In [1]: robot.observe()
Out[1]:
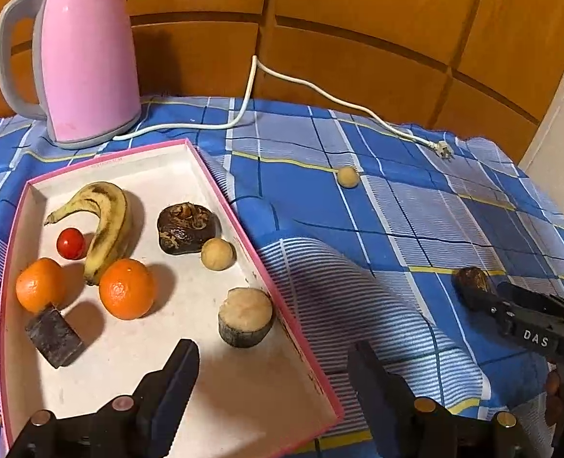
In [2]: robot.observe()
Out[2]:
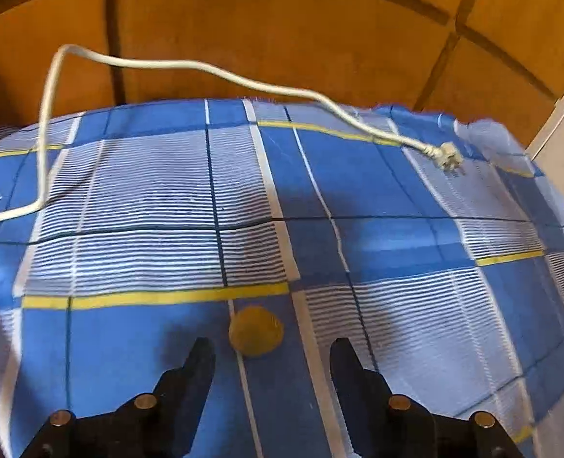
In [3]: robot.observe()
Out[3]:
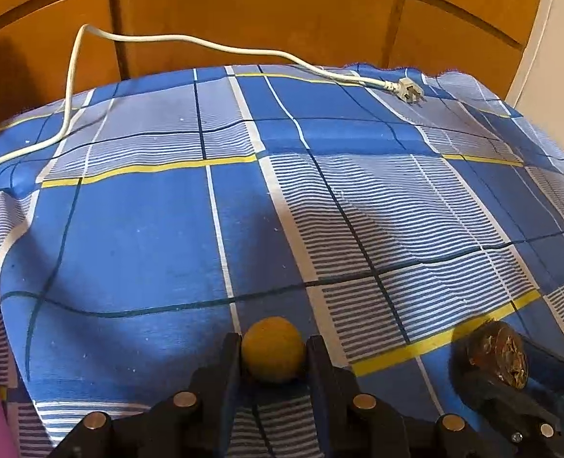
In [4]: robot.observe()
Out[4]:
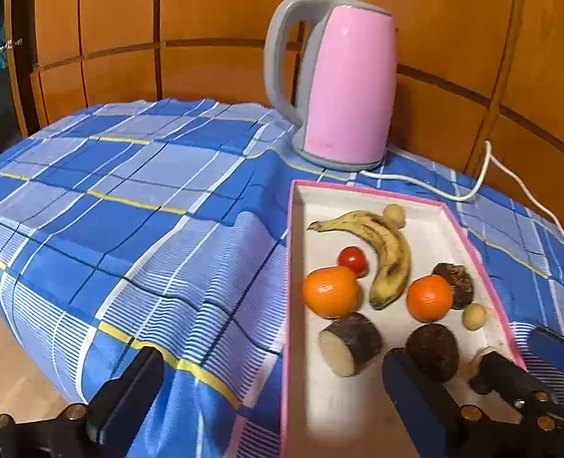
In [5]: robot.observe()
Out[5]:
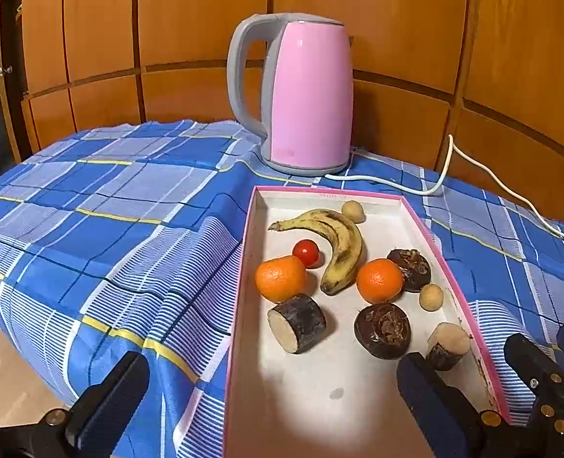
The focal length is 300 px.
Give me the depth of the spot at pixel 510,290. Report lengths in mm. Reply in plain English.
The spot at pixel 510,290 sits about 281 mm away.
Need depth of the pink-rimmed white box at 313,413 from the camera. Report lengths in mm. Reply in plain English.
Maybe 164 mm.
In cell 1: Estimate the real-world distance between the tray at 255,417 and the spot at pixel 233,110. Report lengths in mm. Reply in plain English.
439 mm
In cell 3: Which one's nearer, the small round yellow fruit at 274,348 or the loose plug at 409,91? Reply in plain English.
The small round yellow fruit, I think.
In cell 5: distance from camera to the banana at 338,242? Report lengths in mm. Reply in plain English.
I'd estimate 277 mm.
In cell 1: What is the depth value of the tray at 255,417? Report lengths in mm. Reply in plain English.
Looks like 147 mm.
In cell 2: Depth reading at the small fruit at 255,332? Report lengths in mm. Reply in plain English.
135 mm.
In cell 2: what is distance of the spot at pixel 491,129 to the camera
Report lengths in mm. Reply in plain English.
Somewhere near 408 mm.
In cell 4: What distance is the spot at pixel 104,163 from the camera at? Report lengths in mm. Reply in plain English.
407 mm from the camera.
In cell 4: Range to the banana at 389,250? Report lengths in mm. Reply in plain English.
Estimated at 249 mm.
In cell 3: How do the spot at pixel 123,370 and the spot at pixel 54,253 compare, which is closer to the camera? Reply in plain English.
The spot at pixel 123,370 is closer to the camera.
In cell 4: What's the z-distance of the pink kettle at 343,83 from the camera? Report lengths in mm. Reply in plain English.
343 mm from the camera.
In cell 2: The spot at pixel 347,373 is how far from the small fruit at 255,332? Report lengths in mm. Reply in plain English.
My estimate is 58 mm.
